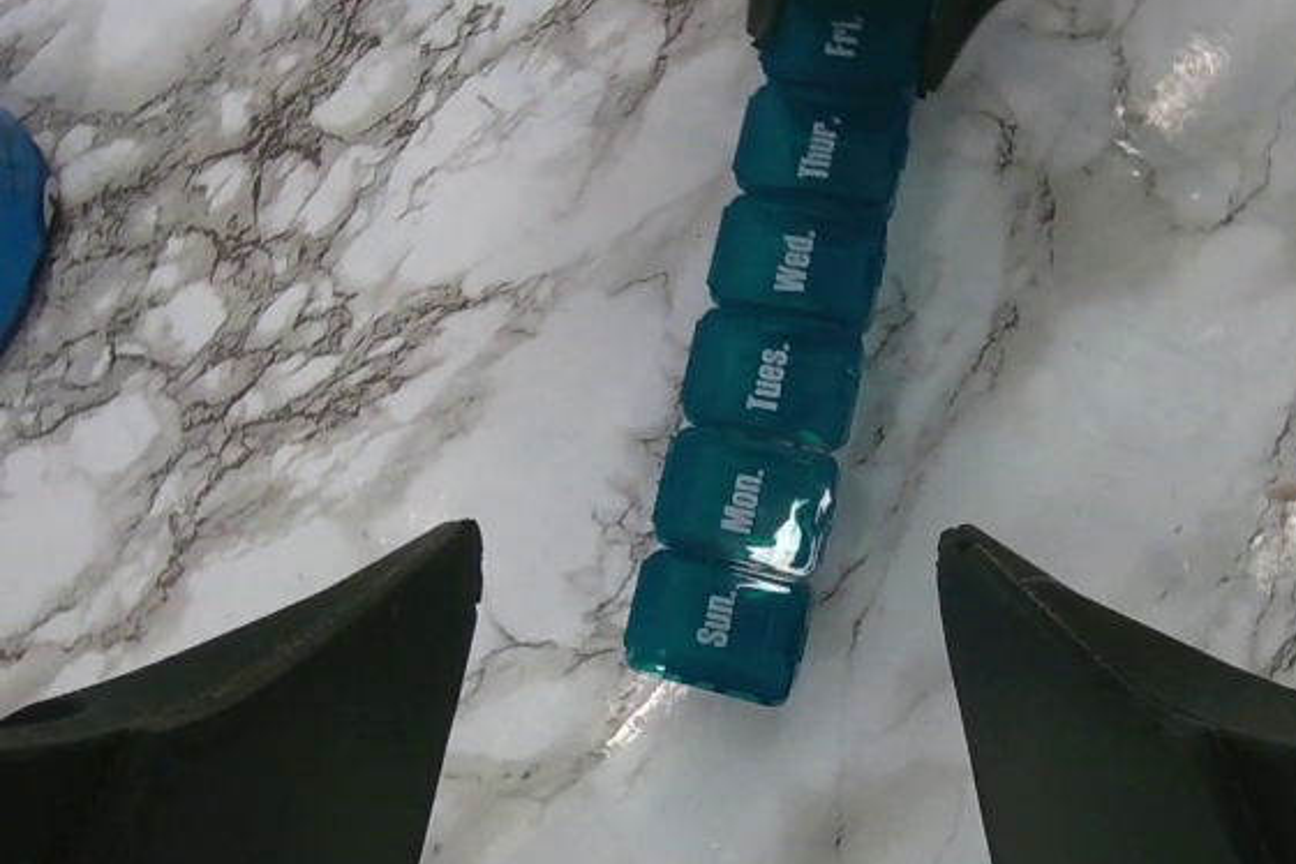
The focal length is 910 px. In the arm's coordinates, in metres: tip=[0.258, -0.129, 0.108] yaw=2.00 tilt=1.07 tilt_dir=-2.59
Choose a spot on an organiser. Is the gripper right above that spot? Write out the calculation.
Organiser: pixel (747, 493)
Going straight down, the gripper lands at: (764, 562)
Error right in the picture ≈ -0.003 m
Error up in the picture ≈ 0.015 m
Picture right, in the arm's axes = (cos(yaw), sin(yaw)) = (cos(2.00), sin(2.00)) = (-0.416, 0.909)
Picture up, in the arm's axes = (-sin(yaw), cos(yaw)) = (-0.909, -0.416)
Move = error right · picture right + error up · picture up = -0.003 · (-0.416, 0.909) + 0.015 · (-0.909, -0.416) = (-0.012, -0.009) m
Target = tip + move = (0.258, -0.129) + (-0.012, -0.009) = (0.246, -0.138) m
Length of the move = √((-0.012)² + (-0.009)²) = 0.015 m
Lined up (within 0.02 m)? 0.015 < 0.02, so yes
